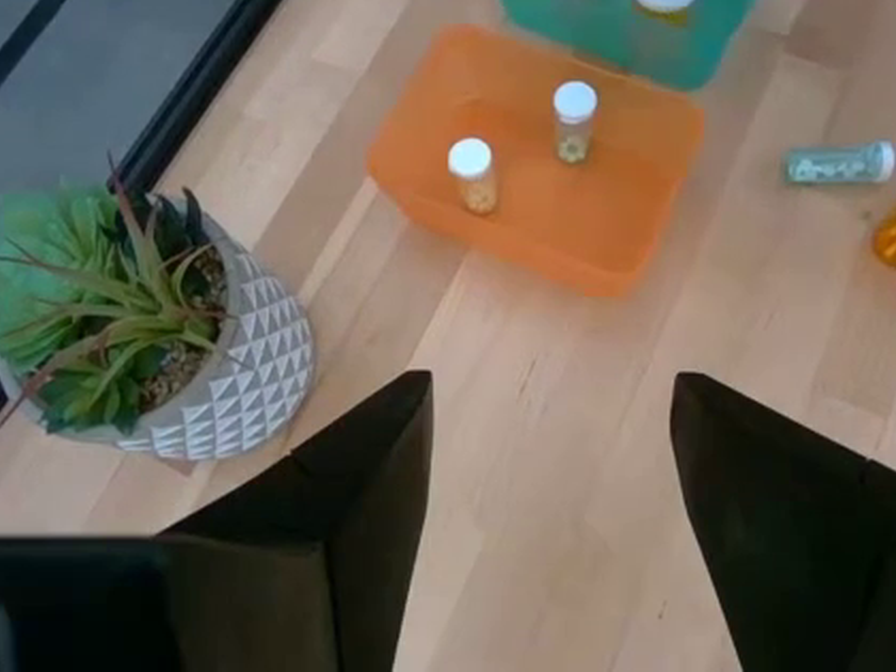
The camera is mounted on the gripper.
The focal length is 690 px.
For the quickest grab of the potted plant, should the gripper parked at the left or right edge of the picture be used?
left
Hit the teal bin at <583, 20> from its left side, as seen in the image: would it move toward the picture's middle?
no
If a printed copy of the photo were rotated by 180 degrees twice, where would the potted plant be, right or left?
left
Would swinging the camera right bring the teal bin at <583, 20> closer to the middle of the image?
yes
